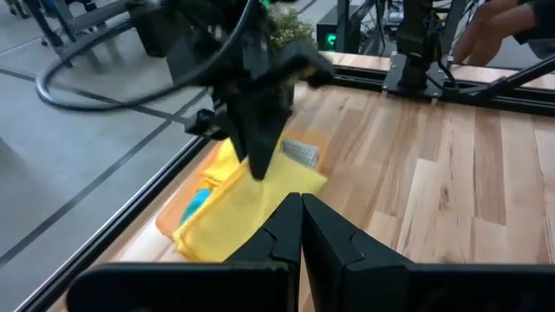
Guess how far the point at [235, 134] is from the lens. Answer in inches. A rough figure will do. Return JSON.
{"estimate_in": 11}

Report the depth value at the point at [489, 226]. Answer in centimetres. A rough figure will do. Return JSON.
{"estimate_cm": 40}

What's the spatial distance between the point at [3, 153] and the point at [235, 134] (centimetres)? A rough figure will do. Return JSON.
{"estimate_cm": 279}

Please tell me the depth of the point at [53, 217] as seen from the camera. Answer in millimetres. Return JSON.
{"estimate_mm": 1637}

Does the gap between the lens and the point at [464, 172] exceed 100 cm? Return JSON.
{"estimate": false}

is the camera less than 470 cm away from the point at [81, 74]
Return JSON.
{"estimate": true}

